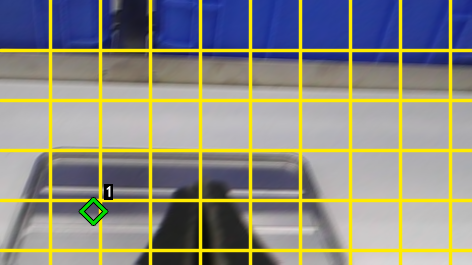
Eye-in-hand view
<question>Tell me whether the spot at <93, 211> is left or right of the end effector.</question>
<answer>left</answer>
